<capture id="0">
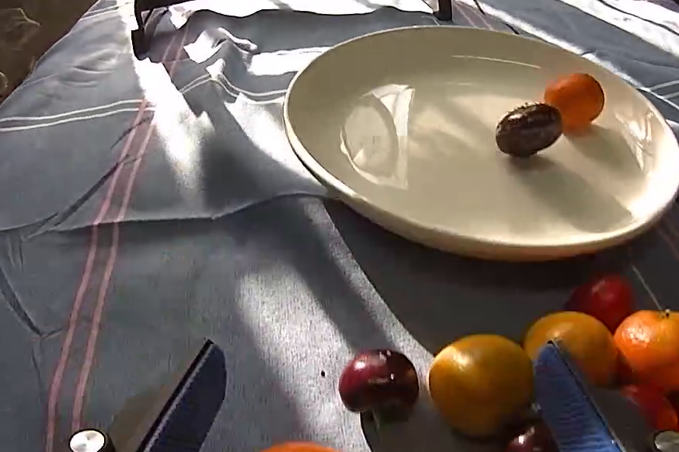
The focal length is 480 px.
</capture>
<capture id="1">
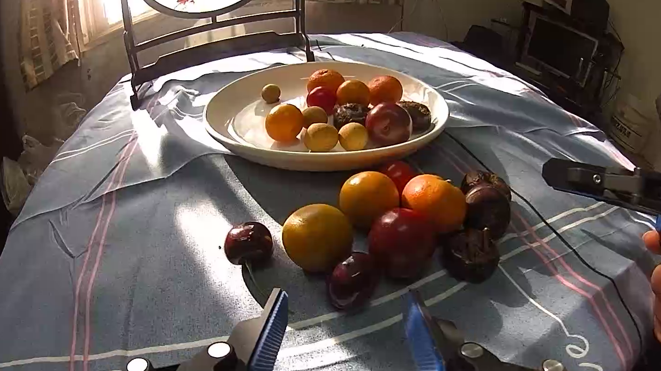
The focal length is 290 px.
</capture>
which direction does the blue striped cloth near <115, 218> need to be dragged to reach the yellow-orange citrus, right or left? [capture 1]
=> Right
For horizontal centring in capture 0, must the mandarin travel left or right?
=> Left
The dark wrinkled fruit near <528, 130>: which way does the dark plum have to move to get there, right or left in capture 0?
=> Right
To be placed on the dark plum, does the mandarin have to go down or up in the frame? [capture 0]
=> Down
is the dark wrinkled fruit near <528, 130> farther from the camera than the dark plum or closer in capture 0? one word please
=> Farther
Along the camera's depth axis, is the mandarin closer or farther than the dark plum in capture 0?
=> Farther
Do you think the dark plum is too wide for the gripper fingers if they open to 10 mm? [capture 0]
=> Yes
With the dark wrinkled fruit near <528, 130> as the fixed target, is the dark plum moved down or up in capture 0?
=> Up
